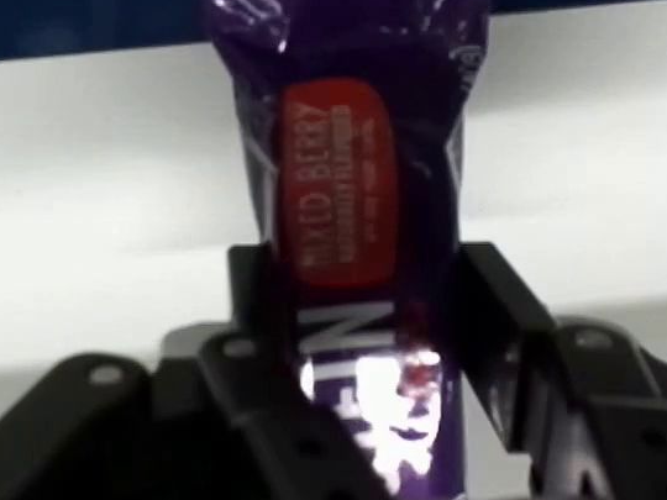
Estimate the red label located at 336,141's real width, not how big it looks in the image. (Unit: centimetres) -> 2 centimetres
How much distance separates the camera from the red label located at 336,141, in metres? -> 0.15 metres
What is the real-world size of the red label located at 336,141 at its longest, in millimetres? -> 35 millimetres
